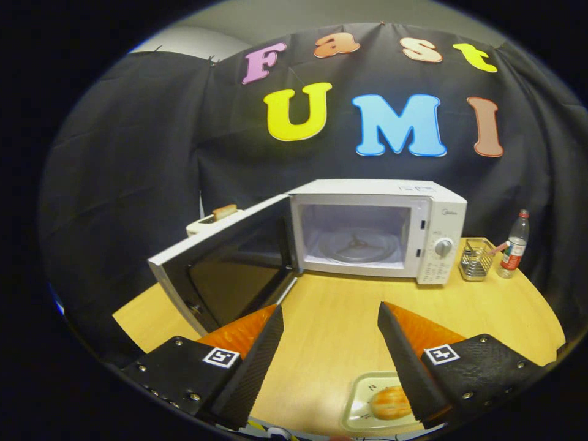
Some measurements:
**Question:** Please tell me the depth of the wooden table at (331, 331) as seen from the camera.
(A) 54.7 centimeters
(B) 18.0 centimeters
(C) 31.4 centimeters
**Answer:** C

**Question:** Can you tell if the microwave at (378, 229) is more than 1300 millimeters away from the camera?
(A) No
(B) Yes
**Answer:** A

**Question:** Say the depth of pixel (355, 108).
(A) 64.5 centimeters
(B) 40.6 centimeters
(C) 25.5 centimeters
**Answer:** A

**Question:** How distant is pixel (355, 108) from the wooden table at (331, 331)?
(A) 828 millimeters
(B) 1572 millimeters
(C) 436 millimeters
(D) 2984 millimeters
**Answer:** A

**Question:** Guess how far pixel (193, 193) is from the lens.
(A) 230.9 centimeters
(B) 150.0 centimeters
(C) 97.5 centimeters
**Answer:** C

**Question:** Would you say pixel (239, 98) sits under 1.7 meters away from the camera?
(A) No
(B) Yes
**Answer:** B

